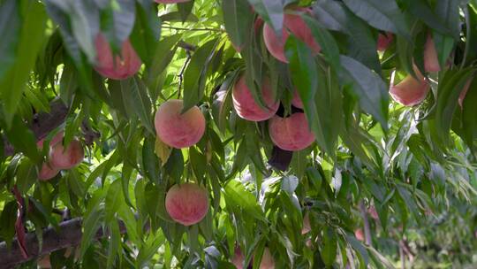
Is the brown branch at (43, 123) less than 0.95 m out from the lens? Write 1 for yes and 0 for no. 0
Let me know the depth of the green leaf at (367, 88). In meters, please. Around 1.34 m.
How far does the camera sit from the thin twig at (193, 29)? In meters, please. Around 1.78 m.
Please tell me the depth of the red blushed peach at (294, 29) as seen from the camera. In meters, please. Around 1.41 m.
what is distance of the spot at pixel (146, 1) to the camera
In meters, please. Around 1.29 m.
